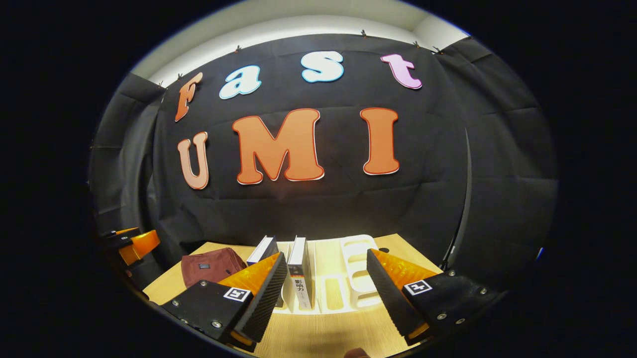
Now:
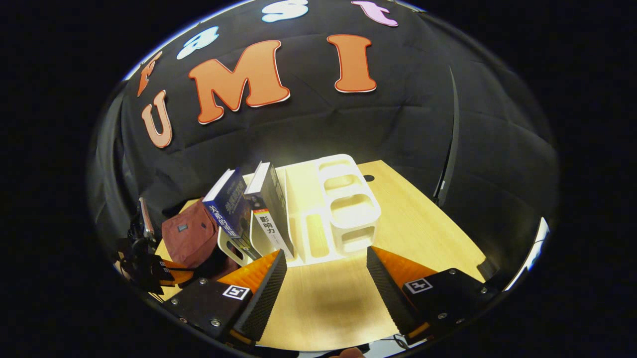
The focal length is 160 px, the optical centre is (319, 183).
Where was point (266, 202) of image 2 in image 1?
[304, 271]
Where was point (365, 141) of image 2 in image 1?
[384, 218]
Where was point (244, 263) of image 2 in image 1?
hidden
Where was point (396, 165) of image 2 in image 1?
[410, 238]
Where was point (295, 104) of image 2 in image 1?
[327, 183]
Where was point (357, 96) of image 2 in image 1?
[381, 178]
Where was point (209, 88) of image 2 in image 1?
[251, 150]
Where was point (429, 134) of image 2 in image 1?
[442, 205]
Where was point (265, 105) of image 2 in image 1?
[301, 181]
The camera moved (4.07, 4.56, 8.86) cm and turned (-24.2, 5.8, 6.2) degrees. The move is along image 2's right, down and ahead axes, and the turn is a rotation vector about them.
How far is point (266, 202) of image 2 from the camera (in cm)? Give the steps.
Match in image 1: (304, 271)
Lens distortion: too large to triangulate
Estimated depth ≈ 27.5 cm
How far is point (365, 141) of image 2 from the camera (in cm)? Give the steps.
Match in image 1: (384, 218)
Lens distortion: too large to triangulate
Estimated depth ≈ 64.0 cm
